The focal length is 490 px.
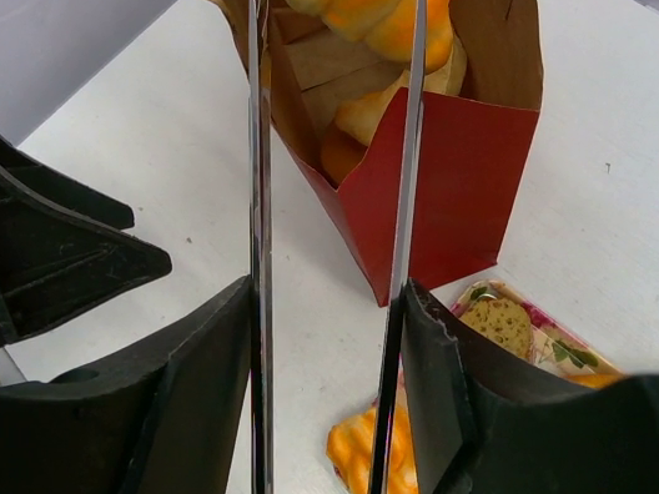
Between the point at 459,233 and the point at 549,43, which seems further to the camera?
the point at 549,43

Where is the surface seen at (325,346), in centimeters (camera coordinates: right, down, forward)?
(-0.4, 8.9, 44.5)

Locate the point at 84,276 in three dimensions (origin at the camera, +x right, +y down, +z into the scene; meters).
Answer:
(-0.118, 0.014, 0.240)

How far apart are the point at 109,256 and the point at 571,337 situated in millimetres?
349

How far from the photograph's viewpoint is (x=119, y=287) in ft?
0.824

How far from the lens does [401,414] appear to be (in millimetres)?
385

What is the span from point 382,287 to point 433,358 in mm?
290

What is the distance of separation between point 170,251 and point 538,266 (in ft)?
1.166

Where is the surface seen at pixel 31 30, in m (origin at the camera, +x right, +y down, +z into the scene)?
(-0.332, -0.242, 0.547)

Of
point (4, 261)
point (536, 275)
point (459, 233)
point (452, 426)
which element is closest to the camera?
point (452, 426)

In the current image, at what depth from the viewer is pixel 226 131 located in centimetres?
52.9

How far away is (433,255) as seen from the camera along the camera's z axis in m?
0.364

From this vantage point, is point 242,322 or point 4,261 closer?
point 242,322

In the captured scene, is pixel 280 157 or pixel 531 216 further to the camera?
pixel 280 157

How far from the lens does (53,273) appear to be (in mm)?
228

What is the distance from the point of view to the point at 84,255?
236 millimetres

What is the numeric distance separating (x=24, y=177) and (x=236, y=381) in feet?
0.785

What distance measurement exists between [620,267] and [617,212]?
1.99 inches

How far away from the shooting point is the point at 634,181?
429 millimetres

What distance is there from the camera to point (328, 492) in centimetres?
41.1

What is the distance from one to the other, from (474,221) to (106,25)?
0.533 meters

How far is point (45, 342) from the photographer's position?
50.2cm

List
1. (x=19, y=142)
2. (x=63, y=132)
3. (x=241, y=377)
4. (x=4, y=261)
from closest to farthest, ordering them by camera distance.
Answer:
1. (x=241, y=377)
2. (x=4, y=261)
3. (x=63, y=132)
4. (x=19, y=142)
